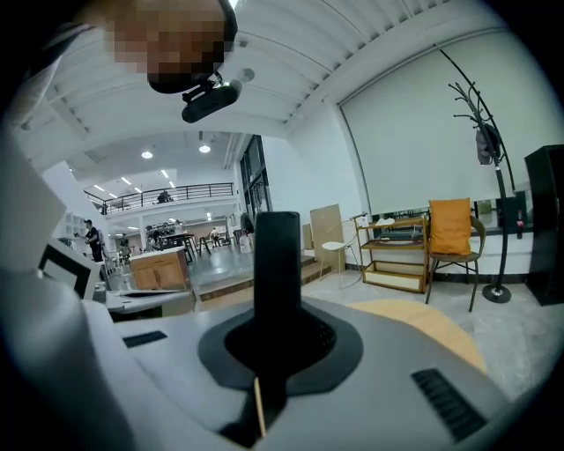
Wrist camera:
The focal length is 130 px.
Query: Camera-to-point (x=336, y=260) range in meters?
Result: 1.90
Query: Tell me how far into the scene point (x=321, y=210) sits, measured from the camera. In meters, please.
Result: 2.12
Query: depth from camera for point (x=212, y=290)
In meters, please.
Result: 1.42
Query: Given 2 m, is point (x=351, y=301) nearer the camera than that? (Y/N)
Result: Y
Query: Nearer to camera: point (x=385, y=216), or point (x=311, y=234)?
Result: point (x=385, y=216)
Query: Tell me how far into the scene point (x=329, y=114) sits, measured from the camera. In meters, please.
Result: 1.60
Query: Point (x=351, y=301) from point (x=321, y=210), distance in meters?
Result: 1.44
